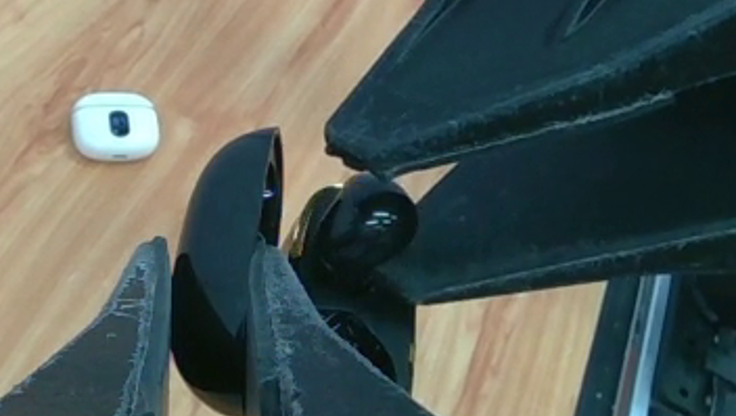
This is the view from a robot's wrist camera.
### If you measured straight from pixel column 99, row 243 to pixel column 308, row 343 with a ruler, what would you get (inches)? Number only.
17.2

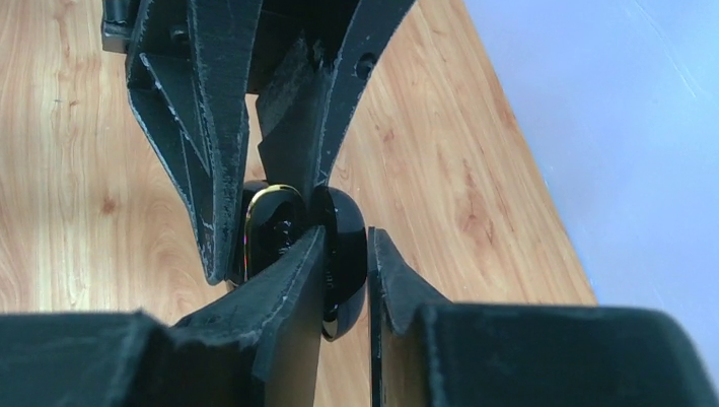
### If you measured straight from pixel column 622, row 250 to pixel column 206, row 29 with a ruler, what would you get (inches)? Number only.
24.0

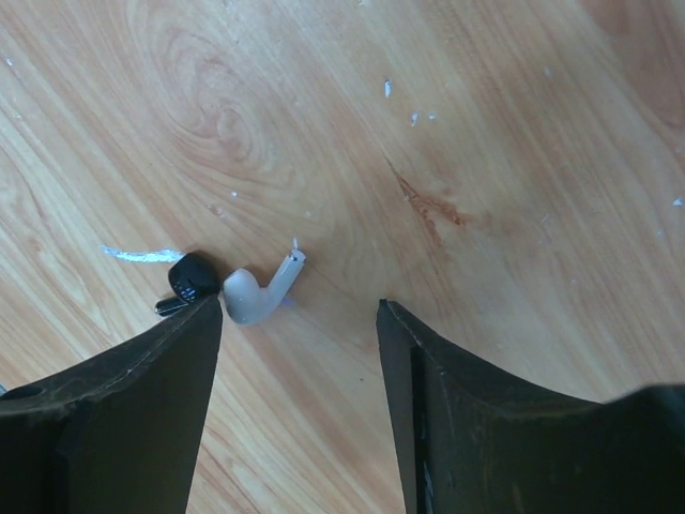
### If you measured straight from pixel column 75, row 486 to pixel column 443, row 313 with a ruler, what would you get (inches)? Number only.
4.4

